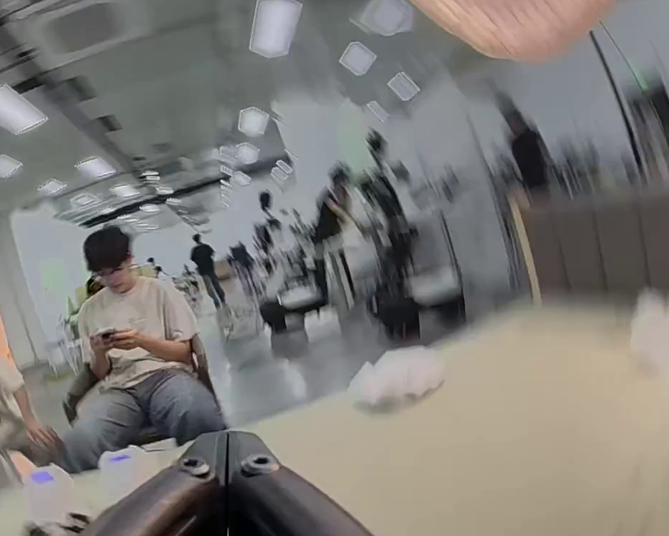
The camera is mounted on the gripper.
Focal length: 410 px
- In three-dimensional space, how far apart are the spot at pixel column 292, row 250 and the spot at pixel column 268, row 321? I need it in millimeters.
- It's about 814 millimeters.
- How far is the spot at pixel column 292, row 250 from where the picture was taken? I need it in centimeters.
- Depth: 441.1 centimeters.
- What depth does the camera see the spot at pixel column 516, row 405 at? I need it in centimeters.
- Maybe 81.0 centimeters.
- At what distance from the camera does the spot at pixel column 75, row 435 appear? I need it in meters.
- 1.058 meters.
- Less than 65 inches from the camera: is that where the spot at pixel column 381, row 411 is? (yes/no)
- yes
